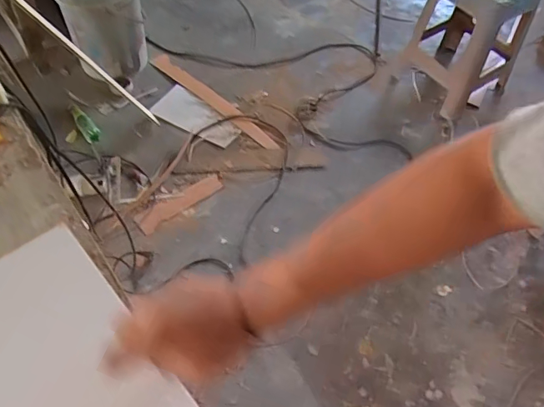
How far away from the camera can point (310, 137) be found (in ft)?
5.91

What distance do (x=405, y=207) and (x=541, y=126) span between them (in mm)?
104

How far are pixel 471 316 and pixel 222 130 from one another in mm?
1071

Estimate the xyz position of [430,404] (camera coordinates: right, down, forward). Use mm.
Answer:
(411, 523, 1246)

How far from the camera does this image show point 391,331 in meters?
1.36

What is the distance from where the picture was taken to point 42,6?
234.9 cm

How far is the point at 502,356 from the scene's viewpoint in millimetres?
1353

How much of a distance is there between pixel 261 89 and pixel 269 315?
5.377 feet

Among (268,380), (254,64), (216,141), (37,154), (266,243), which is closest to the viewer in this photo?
(37,154)

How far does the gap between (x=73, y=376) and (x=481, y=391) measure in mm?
1160

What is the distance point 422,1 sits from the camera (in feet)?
7.67

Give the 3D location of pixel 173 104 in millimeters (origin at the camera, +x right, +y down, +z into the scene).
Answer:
(-391, -391, 1896)

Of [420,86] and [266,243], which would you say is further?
[420,86]

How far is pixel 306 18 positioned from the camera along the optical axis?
219.9 cm

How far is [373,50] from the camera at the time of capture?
213.4 centimetres

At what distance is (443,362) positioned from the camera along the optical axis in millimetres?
1326

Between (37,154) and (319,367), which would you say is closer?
(37,154)

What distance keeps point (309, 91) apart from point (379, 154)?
395 millimetres

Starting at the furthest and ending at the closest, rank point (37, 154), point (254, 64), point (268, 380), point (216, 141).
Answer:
1. point (254, 64)
2. point (216, 141)
3. point (268, 380)
4. point (37, 154)

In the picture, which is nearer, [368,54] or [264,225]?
[264,225]

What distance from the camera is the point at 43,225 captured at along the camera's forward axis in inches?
22.81

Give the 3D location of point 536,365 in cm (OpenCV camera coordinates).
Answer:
(73.7, 45.2, 133.6)

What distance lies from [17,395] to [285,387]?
0.90 meters
